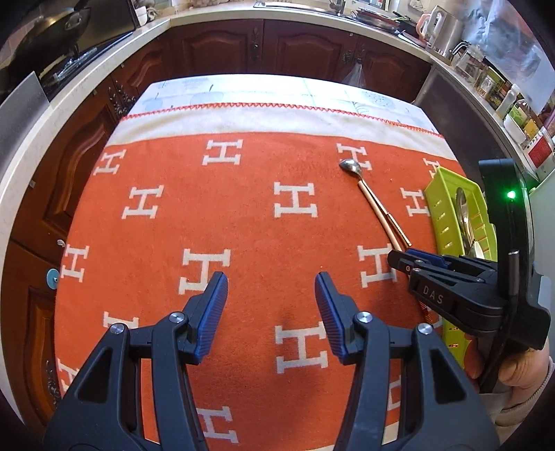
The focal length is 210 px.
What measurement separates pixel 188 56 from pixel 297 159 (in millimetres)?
753

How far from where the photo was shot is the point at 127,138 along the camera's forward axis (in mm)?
262

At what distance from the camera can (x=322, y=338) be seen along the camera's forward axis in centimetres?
16.8

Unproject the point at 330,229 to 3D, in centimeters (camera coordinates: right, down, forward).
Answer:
(6.2, 1.1, 21.9)

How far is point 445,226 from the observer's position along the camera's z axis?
205 mm

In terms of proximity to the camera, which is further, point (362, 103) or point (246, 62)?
point (246, 62)

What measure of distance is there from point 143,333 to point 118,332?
11 millimetres

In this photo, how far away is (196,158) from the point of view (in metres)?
0.249

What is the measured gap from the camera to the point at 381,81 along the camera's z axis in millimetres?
737

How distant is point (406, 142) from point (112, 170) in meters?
0.476

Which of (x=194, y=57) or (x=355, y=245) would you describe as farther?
(x=194, y=57)

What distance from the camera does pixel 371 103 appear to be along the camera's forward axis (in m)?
0.366

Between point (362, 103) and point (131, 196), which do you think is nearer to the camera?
point (131, 196)

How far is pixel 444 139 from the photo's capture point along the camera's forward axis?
35.3 centimetres

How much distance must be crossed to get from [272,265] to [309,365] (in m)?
0.101

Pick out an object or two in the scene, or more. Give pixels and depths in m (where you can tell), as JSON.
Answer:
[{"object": "kettle", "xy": [441, 27]}, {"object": "pale counter", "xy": [80, 90]}, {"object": "tray", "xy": [441, 207], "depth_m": 0.218}, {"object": "spoon", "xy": [350, 166], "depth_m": 0.258}]

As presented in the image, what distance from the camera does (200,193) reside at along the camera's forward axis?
22.6 centimetres

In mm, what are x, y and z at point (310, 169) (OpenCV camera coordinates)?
(47, -60, 254)
